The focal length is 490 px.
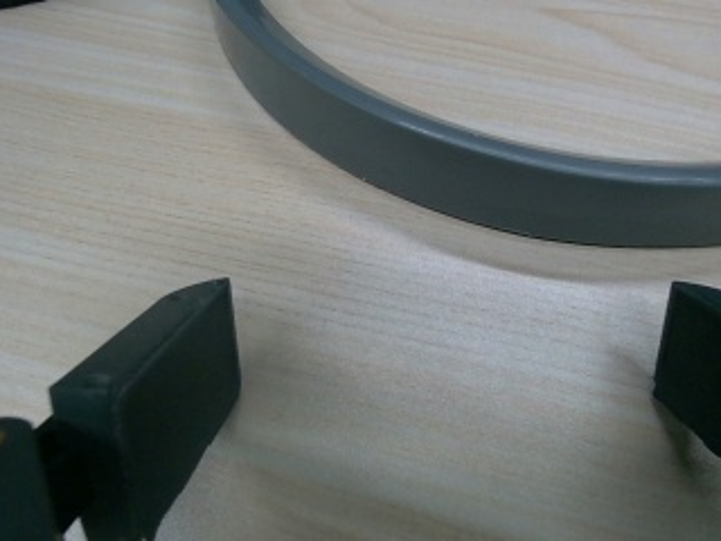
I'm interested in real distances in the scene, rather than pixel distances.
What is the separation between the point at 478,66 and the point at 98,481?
0.136 m

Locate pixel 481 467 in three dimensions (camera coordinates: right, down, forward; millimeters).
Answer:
(23, 37, 91)

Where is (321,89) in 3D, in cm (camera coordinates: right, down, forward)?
(-0.9, -4.1, 11.0)

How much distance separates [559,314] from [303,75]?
79mm

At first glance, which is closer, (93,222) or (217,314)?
(217,314)

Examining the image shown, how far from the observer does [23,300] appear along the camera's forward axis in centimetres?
11.6

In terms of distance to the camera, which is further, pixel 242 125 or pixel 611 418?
pixel 242 125

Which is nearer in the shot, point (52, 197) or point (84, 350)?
point (84, 350)

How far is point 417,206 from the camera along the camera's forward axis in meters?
0.120

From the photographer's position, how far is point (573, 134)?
128 mm

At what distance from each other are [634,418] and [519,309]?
31 millimetres

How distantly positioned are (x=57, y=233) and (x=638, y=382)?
137 mm

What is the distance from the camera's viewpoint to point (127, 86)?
148 mm

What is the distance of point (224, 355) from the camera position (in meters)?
0.081

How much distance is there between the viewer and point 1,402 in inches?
4.13

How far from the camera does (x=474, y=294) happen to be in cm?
10.8

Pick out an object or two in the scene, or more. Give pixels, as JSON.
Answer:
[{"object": "ring", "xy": [510, 188]}]

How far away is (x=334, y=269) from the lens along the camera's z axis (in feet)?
0.373
